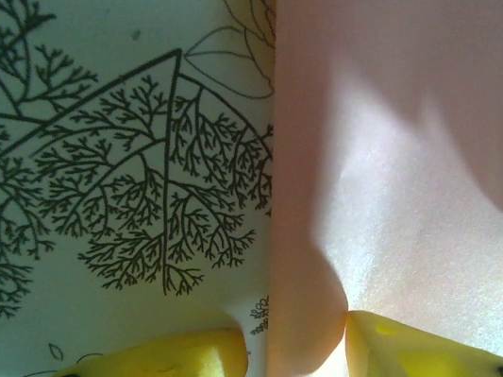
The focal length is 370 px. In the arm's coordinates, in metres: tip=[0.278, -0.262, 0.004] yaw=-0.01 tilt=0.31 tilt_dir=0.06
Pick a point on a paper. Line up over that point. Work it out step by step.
Paper: at (124, 89)
Spot straight below the gripper: (286, 330)
Gap right in the image ≈ -0.028 m
Gap up in the image ≈ 0.062 m
Image right, in the arm's axes = (cos(yaw), sin(yaw)) = (cos(-0.01), sin(-0.01)) = (1.000, -0.010)
Image up, in the arm's axes = (-sin(yaw), cos(yaw)) = (0.010, 1.000)
Move = gap right × image right + gap up × image up = -0.028 × (1.000, -0.010) + 0.062 × (0.010, 1.000) = (-0.027, 0.062) m
Target = tip + move = (0.278, -0.262) + (-0.027, 0.062) = (0.251, -0.200) m
Length of the move = √((-0.027)² + 0.062²) = 0.068 m
Lined up already (within 0.02 m)? 0.068 ≥ 0.02, so no
